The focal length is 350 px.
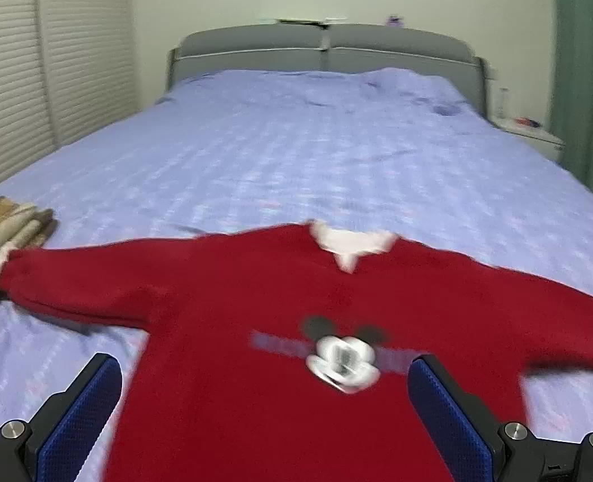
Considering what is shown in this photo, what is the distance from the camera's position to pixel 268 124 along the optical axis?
0.95m

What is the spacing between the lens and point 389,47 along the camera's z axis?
168.1 centimetres

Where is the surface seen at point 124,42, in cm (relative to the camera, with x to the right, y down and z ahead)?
(-117.9, -142.7, 195.7)

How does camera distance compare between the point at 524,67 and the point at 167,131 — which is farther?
the point at 524,67

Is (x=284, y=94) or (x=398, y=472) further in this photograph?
(x=284, y=94)

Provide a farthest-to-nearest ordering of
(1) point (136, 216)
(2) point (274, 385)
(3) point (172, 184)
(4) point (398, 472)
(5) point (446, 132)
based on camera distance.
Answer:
(5) point (446, 132), (3) point (172, 184), (1) point (136, 216), (2) point (274, 385), (4) point (398, 472)

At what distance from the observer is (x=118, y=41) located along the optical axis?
1.89 m

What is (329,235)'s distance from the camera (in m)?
0.45

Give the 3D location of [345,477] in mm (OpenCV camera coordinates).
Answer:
(40, 170, 210)

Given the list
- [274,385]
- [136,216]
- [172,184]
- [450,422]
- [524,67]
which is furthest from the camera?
[524,67]

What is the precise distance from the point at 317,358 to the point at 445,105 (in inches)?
52.08

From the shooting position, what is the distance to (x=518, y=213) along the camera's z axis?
523 mm

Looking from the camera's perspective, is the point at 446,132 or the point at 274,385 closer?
the point at 274,385

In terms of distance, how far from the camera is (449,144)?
829 millimetres

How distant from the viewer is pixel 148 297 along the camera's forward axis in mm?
338

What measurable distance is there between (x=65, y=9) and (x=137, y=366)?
211.2 centimetres

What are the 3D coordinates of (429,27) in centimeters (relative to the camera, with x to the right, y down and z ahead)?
(86.2, -132.8, 176.8)

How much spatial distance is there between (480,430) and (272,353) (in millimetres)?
247

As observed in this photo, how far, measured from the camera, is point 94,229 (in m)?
0.47

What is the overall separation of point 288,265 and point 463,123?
3.495 ft

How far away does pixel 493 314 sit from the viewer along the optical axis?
324mm

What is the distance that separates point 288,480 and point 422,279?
260 millimetres

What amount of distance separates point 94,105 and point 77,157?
1296mm
